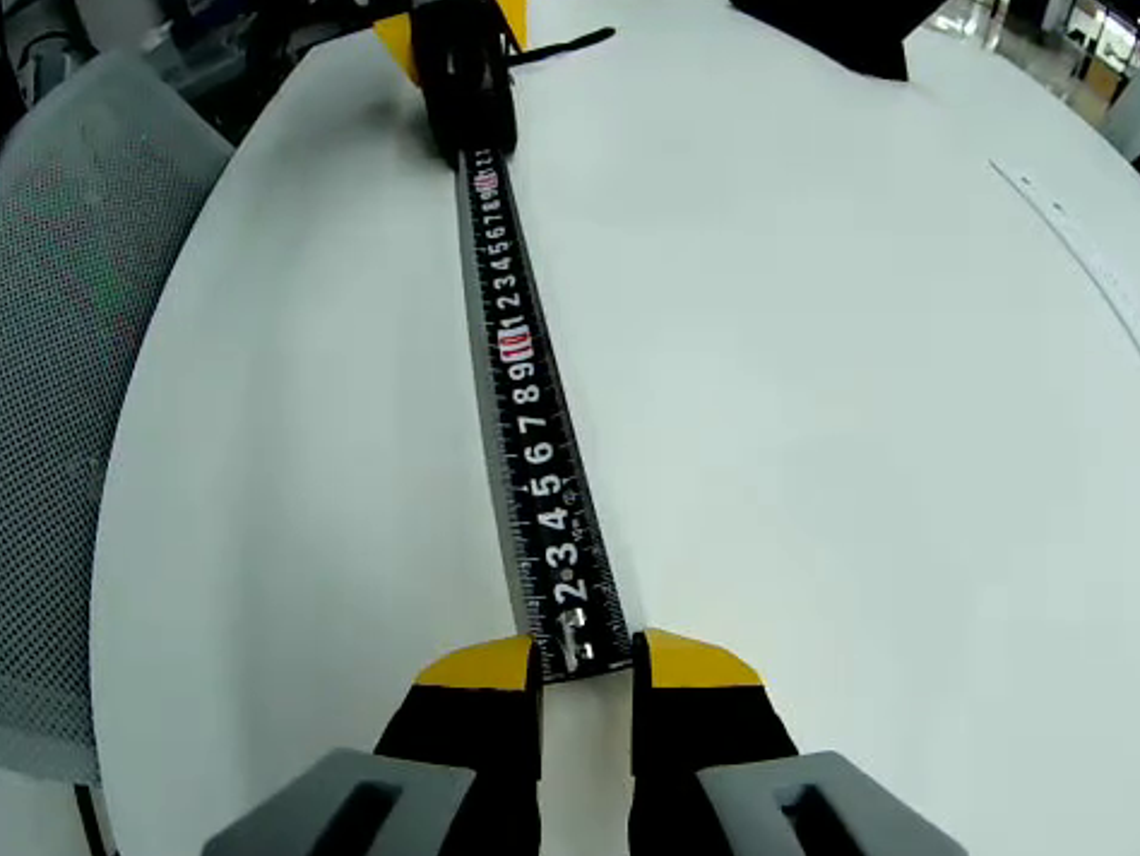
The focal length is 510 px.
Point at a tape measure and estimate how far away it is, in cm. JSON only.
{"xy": [554, 549], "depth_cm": 12.9}
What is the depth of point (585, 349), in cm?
17.8
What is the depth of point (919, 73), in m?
0.344
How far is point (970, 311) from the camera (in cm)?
18.9
